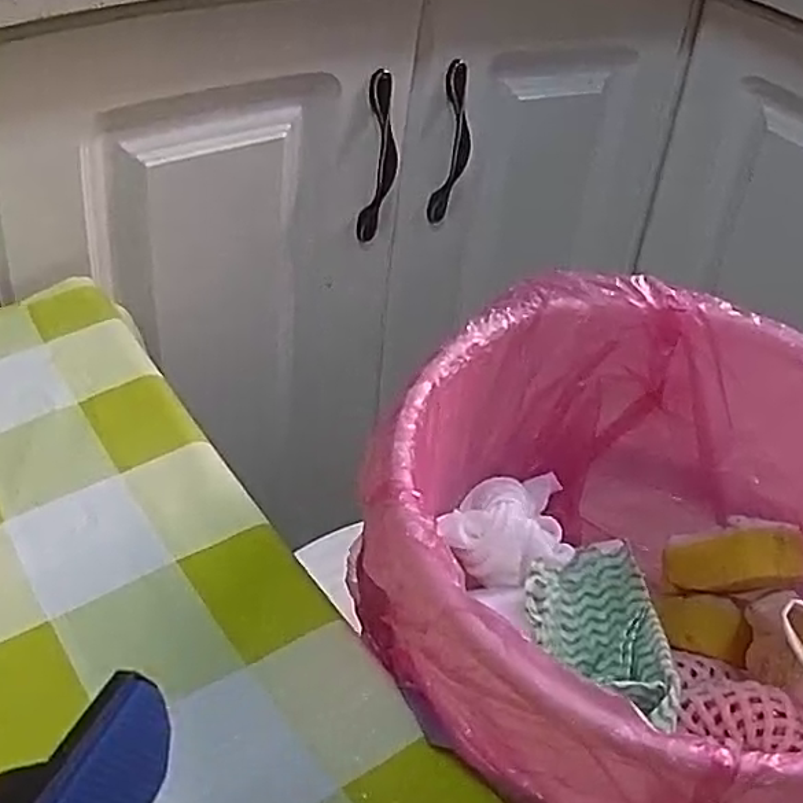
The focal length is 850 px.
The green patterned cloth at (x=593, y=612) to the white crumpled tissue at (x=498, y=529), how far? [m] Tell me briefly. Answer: Straight line: 0.06 m.
